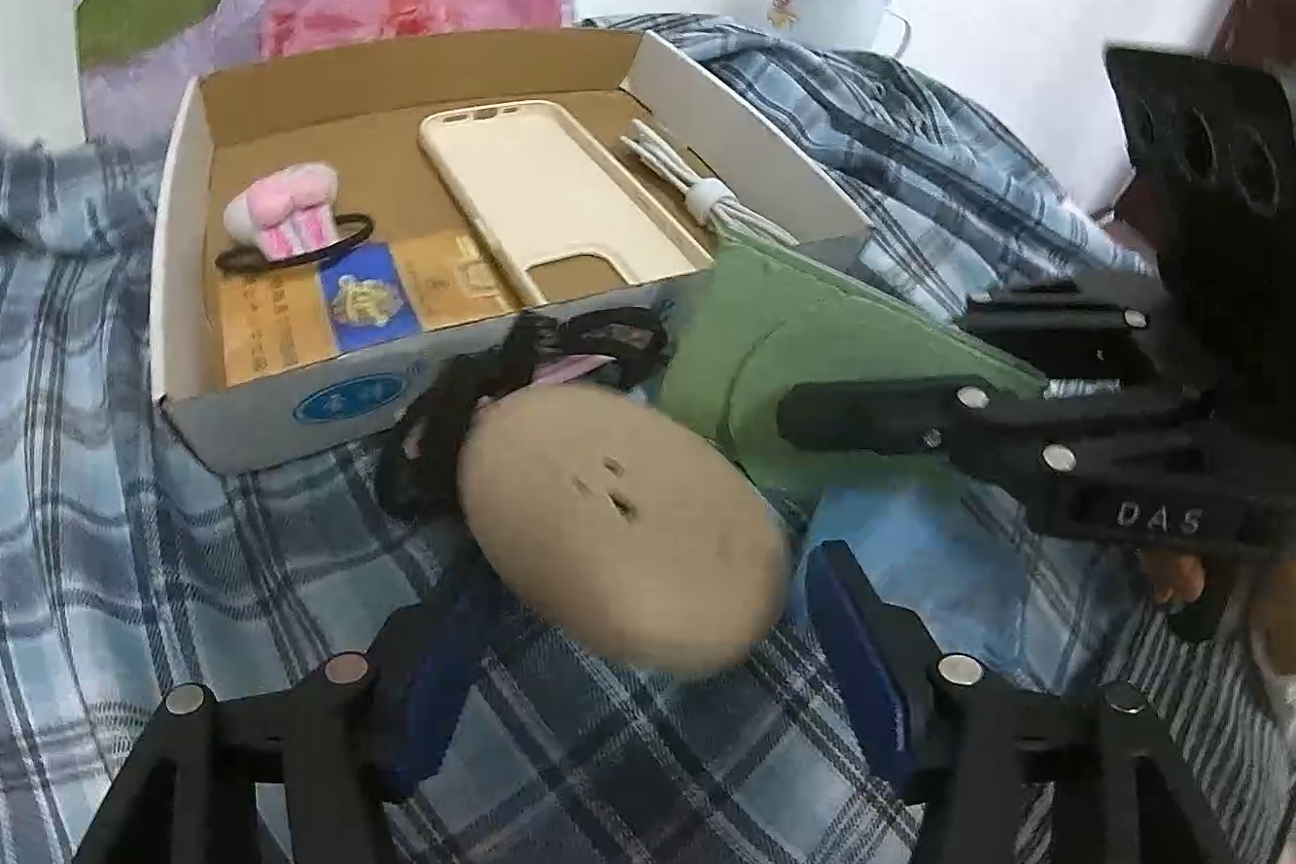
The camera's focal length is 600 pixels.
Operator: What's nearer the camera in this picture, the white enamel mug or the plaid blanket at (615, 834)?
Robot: The plaid blanket.
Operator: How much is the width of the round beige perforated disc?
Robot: 2.9 inches.
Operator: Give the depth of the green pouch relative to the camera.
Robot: 5.7 inches.
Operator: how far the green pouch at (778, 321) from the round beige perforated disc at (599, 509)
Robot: 2.7 inches.
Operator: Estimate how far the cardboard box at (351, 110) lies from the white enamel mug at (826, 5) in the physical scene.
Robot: 15.0 inches.
